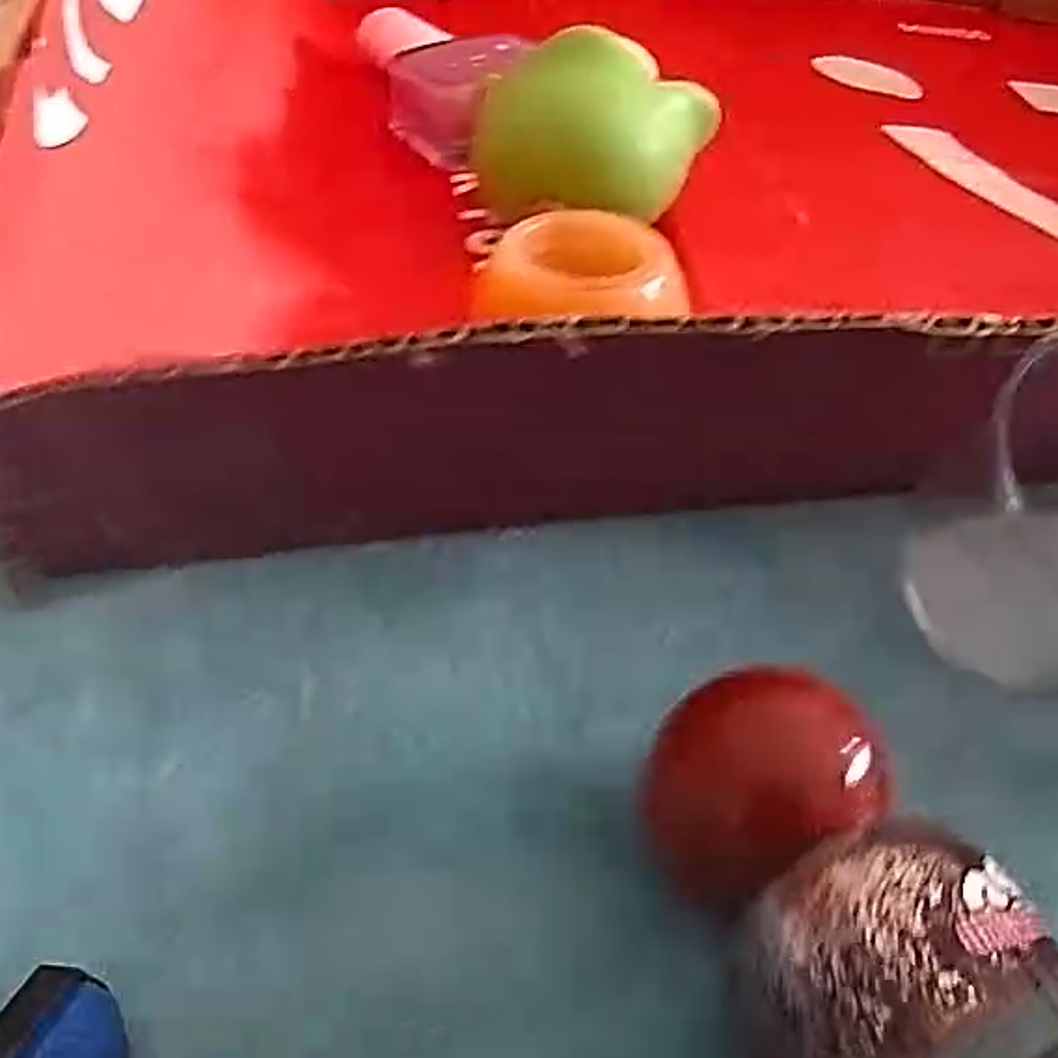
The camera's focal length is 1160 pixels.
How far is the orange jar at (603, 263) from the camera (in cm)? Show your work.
Actual span ≈ 3.0 cm
Endpoints: (484, 265), (678, 263)
Apparent span = sqrt((678 - 484)^2 + (265 - 263)^2) = 194 px
Depth = focal length * actual span / apparent span = 1160 * 3.0 / 194 = 17.9 cm
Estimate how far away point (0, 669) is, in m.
0.139
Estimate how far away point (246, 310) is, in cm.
17.1
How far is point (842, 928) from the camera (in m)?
0.097
